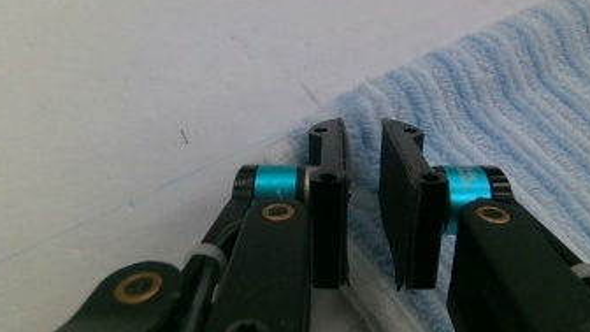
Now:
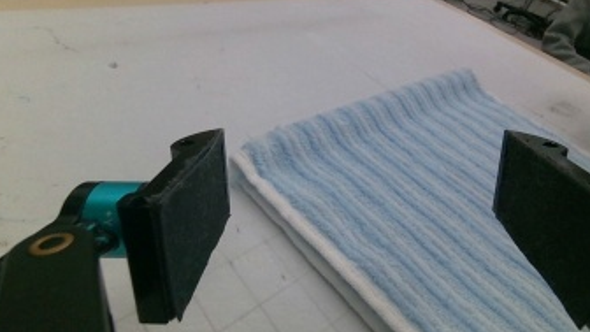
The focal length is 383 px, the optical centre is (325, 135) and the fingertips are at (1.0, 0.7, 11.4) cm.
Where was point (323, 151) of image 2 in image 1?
[442, 137]
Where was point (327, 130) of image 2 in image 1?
[452, 93]
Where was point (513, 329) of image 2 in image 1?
out of view
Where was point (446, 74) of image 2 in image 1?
out of view
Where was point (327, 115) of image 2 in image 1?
[453, 54]
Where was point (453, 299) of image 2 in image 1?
out of view
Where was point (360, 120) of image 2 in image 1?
[512, 65]
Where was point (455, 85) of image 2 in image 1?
out of view
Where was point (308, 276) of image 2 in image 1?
out of view
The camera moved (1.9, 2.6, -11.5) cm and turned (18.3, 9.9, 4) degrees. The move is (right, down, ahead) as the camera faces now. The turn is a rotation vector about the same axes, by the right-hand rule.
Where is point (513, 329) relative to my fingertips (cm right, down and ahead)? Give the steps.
In image 1: out of view, so can't triangulate
Estimated depth ≈ 17.6 cm
Right of the camera ≈ 8.8 cm
Down from the camera ≈ 9.0 cm
From the fingertips = (right, down, depth) - fingertips = (8.8, 9.0, 17.6) - (1.0, 0.7, 11.4) = (7.8, 8.3, 6.2) cm
Between the fingers? no
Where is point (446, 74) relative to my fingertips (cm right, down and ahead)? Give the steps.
In image 1: out of view, so can't triangulate
Estimated depth ≈ 34.8 cm
Right of the camera = (x - centre x) * depth / focal length = (446 - 325) * 34.8 / 383 = 11.0 cm
Down from the camera = (y - centre y) * depth / focal length = (74 - 135) * 34.8 / 383 = -5.5 cm
From the fingertips = (right, down, depth) - fingertips = (11.0, -5.5, 34.8) - (1.0, 0.7, 11.4) = (10.0, -6.2, 23.4) cm
Between the fingers? no
